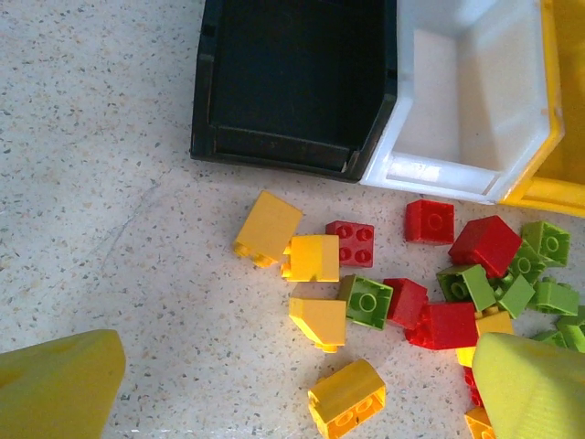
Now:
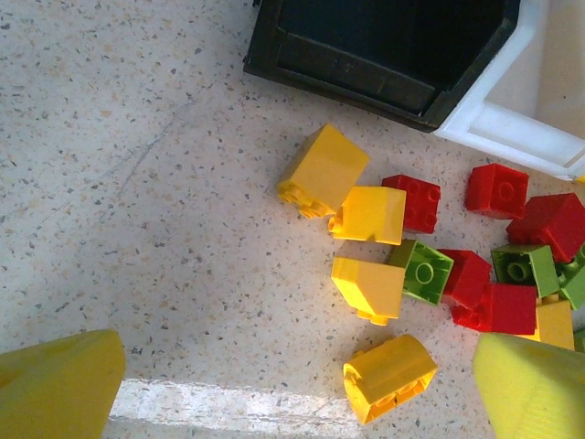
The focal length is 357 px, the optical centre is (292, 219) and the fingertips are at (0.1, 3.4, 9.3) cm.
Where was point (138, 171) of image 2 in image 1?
[116, 247]
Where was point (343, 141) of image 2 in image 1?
[276, 201]
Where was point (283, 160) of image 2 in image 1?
[236, 222]
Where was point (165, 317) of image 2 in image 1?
[148, 366]
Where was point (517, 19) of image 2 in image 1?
[397, 93]
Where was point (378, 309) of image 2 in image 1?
[325, 339]
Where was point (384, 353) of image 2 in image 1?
[340, 377]
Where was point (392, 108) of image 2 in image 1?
[317, 169]
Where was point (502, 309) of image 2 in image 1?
[443, 326]
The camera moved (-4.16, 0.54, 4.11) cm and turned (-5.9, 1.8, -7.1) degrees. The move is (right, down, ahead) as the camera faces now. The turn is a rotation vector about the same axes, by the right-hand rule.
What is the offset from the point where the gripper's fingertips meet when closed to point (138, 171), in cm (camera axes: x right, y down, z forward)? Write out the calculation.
Match in image 1: (116, 247)
Lens distortion: small
Corrected for the turn = (116, 247) rotated by (5.9, -1.8, 7.1) degrees = (102, 187)
Parallax in x = 102 - 138 = -36 px
Pixels from centre = 102 - 292 = -190 px
Depth = (focal length · move right - pixels from centre · move ahead) / parallax = (357 · (-4.16) - (-190) · 4.11) / (-36) = (-1485.12 - (-780.9)) / (-36) = -704.22 / (-36) = 19.6 cm
Right of the camera = (x - centre x) · depth / focal length = (138 - 292) · 19.6 / 357 = -8.5 cm
Down from the camera = (y - centre y) · depth / focal length = (171 - 219) · 19.6 / 357 = -2.6 cm
Offset = (right, down, depth) - fingertips = (-8.5, -2.6, 19.6) - (0.1, 3.4, 9.3) = (-8.6, -6.0, 10.3) cm
Between the fingers? no
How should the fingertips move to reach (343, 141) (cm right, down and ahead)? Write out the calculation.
Match in image 1: (276, 201)
Lens distortion: small
Corrected for the turn = (276, 201) rotated by (5.9, -1.8, 7.1) degrees = (269, 161)
Parallax in x = 269 - 343 = -74 px
Pixels from centre = 269 - 292 = -23 px
Depth = (focal length · move right - pixels from centre · move ahead) / parallax = (357 · (-4.16) - (-23) · 4.11) / (-74) = (-1485.12 - (-94.53)) / (-74) = -1390.59 / (-74) = 18.8 cm
Right of the camera = (x - centre x) · depth / focal length = (343 - 292) · 18.8 / 357 = 2.7 cm
Down from the camera = (y - centre y) · depth / focal length = (141 - 219) · 18.8 / 357 = -4.1 cm
Offset = (right, down, depth) - fingertips = (2.7, -4.1, 18.8) - (0.1, 3.4, 9.3) = (2.6, -7.5, 9.5) cm
Between the fingers? no
